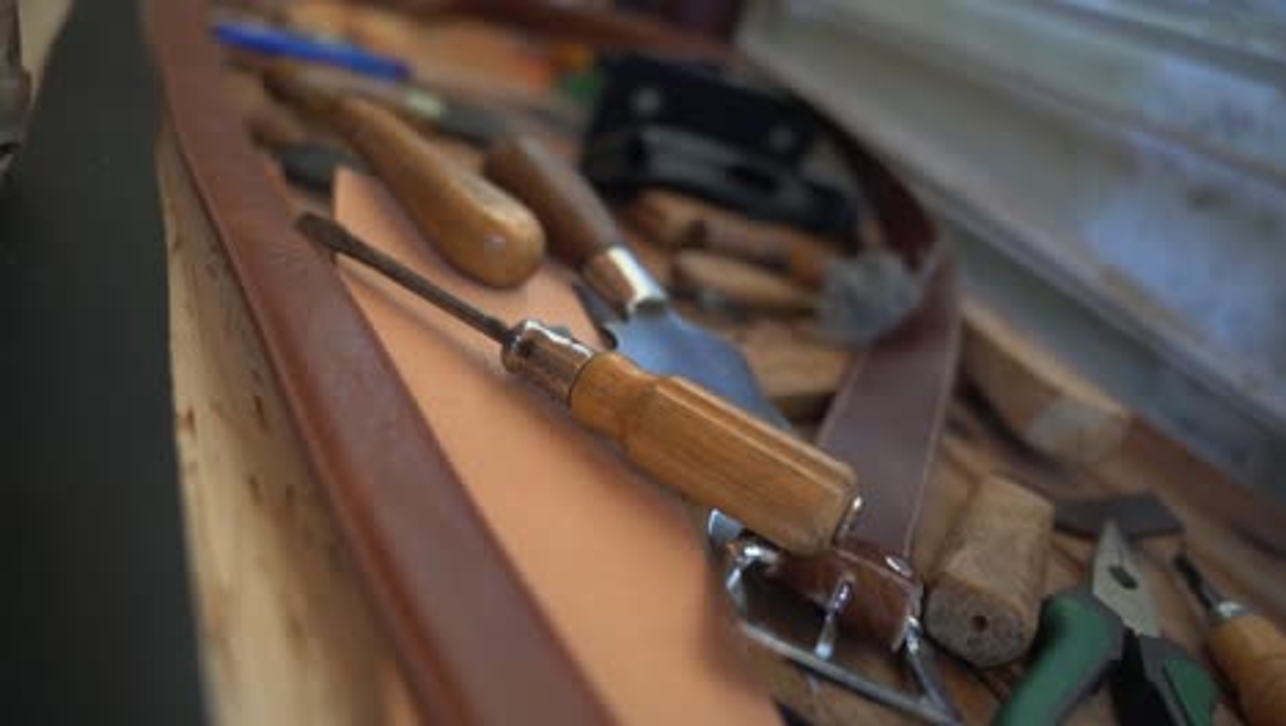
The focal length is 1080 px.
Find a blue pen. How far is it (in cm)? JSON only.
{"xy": [309, 50], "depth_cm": 57.7}
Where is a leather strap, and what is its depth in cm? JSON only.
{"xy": [888, 463], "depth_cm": 33.9}
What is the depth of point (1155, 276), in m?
0.52
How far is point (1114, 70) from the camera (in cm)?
55.3
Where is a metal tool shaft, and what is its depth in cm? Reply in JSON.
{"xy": [402, 276], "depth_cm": 31.6}
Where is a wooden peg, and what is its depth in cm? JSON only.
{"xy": [990, 576], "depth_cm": 27.5}
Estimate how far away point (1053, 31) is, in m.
0.60
